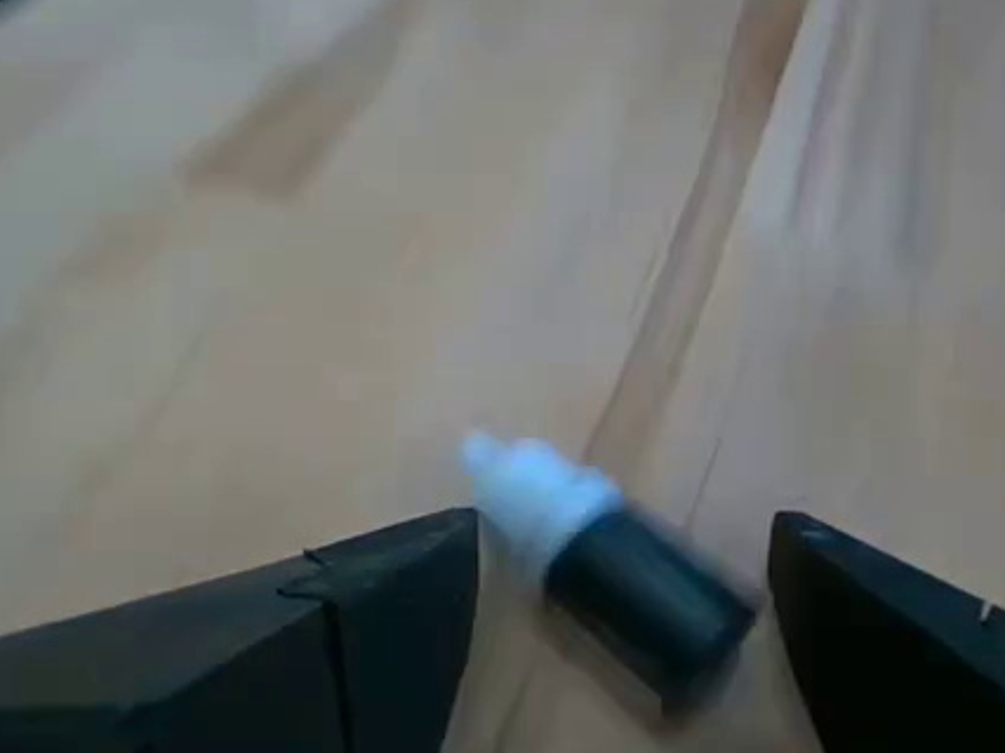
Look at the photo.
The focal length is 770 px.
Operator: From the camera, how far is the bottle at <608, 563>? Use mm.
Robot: I'd say 103 mm.
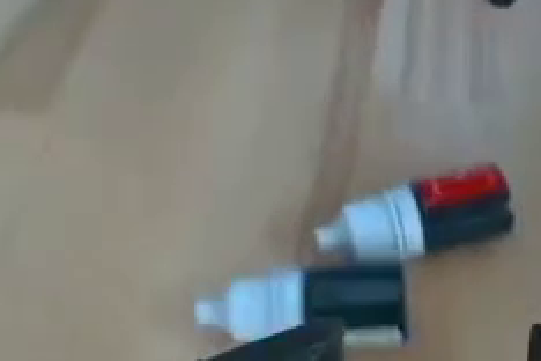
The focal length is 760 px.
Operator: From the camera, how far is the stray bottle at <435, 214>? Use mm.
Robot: I'd say 178 mm.
